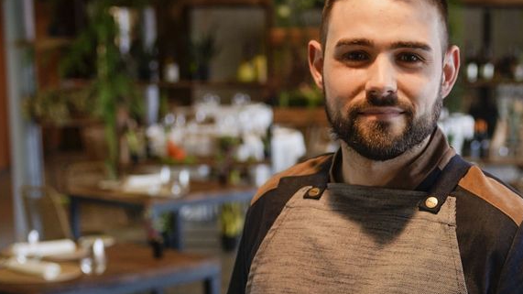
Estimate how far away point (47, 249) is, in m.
4.383
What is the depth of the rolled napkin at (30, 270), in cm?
403.1
